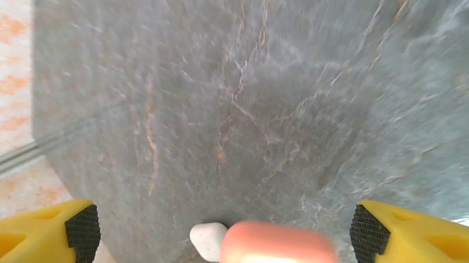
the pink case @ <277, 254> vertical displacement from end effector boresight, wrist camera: Down 6.1 cm.
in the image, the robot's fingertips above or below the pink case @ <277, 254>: Above.
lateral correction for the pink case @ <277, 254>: Right 2.6 cm.
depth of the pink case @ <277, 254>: 14.8 cm.
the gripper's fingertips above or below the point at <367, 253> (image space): Above.
